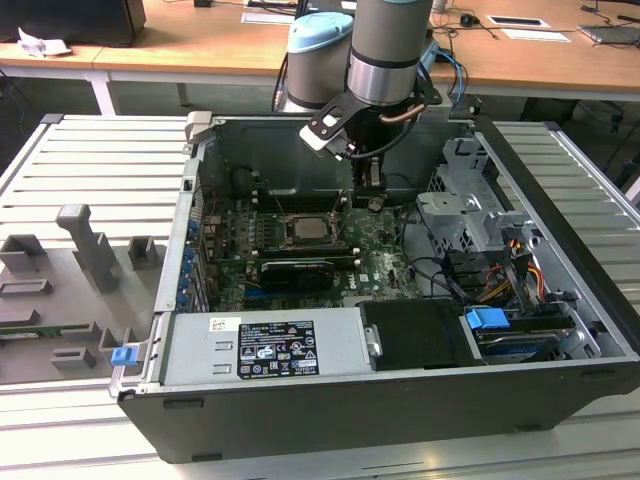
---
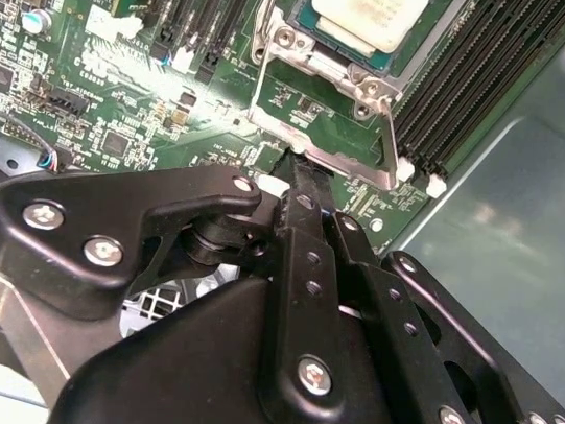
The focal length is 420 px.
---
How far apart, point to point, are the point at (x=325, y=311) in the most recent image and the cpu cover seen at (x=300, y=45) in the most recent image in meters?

0.135 m.

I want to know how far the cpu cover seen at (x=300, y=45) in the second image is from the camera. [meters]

0.178 m.

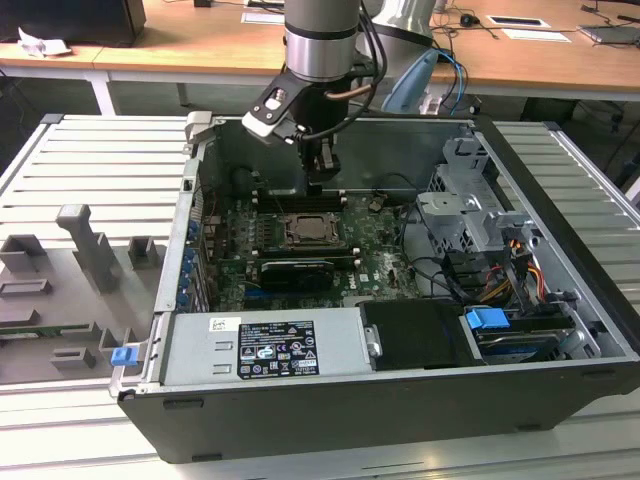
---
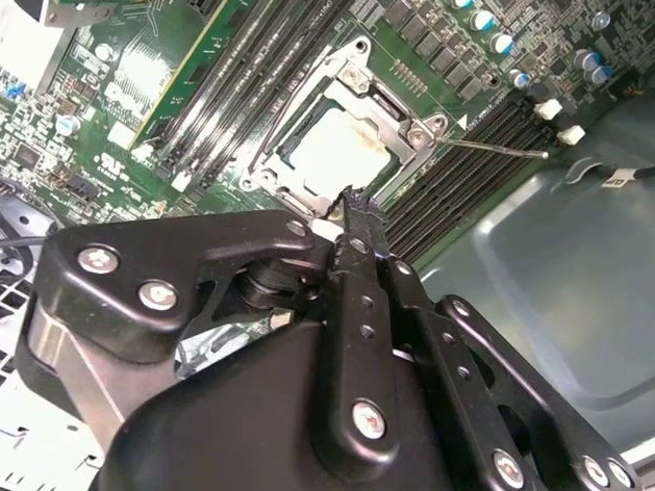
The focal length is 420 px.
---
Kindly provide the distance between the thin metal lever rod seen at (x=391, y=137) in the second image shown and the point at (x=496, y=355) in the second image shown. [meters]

0.118 m.

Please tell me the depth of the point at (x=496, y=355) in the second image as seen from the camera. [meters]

0.098 m.

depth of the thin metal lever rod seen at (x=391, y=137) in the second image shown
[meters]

0.195 m.

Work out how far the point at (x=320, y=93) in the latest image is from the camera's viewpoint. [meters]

0.204 m.

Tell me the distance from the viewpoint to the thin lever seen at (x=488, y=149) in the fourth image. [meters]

0.221 m.

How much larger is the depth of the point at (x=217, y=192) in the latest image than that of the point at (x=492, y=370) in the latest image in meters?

0.133 m.

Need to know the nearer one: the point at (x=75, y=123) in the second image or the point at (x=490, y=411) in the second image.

The point at (x=490, y=411) in the second image.

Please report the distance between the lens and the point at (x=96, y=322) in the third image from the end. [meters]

0.068 m.

